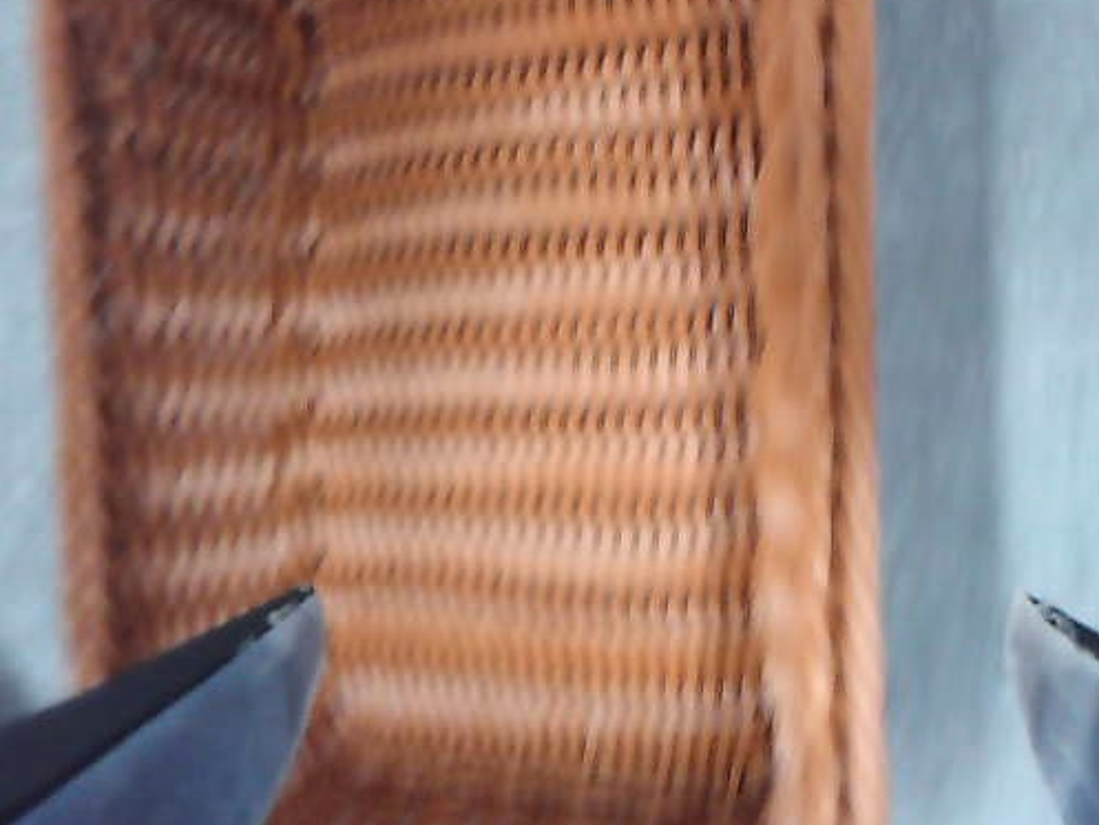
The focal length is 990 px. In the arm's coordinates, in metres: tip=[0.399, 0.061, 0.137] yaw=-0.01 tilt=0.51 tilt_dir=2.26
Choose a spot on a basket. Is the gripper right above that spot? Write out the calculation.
Basket: pixel (461, 206)
Where the gripper would land: (796, 562)
Gap right in the picture: about -0.101 m
Gap up in the picture: about 0.084 m
Picture right, in the arm's axes = (cos(yaw), sin(yaw)) = (cos(-0.01), sin(-0.01)) = (1.000, -0.010)
Picture up, in the arm's axes = (-sin(yaw), cos(yaw)) = (0.010, 1.000)
Move = gap right * picture right + gap up * picture up = -0.101 * (1.000, -0.010) + 0.084 * (0.010, 1.000) = (-0.100, 0.085) m
Target = tip + move = (0.399, 0.061) + (-0.100, 0.085) = (0.299, 0.146) m
Distance to move = sqrt((-0.100)^2 + 0.085^2) = 0.131 m
Lined up (within 0.02 m)? 0.131 >= 0.02, so no
